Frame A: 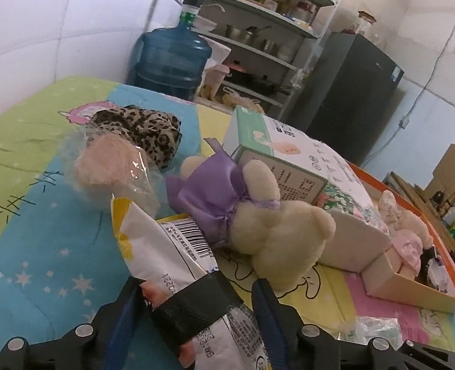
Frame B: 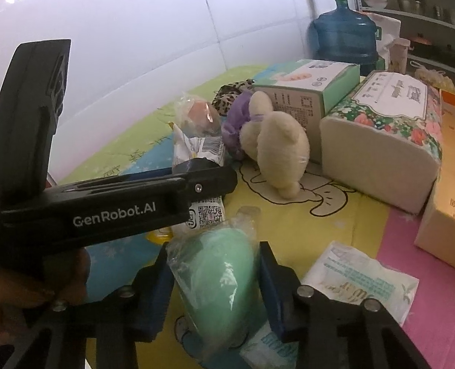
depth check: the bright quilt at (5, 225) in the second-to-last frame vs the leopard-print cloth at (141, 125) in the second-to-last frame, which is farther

The leopard-print cloth.

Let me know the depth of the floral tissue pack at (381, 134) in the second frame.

4.3 in.

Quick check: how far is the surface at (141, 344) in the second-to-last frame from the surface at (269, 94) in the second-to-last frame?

83.9 in.

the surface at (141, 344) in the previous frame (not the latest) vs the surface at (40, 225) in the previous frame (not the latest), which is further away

The surface at (40, 225) in the previous frame (not the latest).

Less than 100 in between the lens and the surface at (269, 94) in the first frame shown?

Yep.

